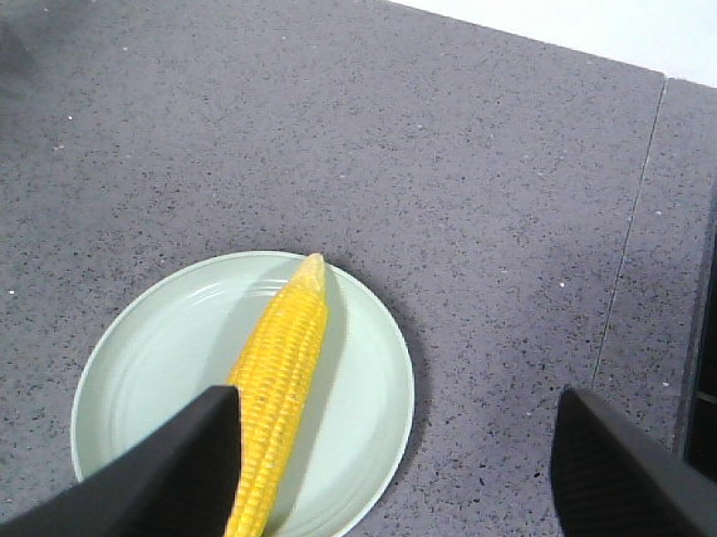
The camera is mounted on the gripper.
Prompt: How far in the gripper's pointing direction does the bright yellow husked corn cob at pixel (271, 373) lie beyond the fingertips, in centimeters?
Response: Measured along the approach axis, the fingertips are short of the bright yellow husked corn cob at pixel (271, 373) by 20.0 cm.

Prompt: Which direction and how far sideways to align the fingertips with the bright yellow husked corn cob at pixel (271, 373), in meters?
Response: In the left-right direction, the bright yellow husked corn cob at pixel (271, 373) is displaced from the claw by 0.071 m left.

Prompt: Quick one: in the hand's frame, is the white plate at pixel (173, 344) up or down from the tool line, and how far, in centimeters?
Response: In the gripper's own frame, the vertical correction needed to align with the white plate at pixel (173, 344) is 10.9 cm down.

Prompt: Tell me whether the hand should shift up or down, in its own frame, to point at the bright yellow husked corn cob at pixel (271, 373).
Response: In gripper coordinates, pointing straight at the bright yellow husked corn cob at pixel (271, 373) requires the gripper to move down.

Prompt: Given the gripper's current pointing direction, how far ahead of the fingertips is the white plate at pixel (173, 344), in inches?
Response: The remaining forward travel before the fingers are even with the white plate at pixel (173, 344) is 9.9 in.

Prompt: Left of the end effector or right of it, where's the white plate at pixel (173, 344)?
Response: In this image, the white plate at pixel (173, 344) sits on the gripper's left.

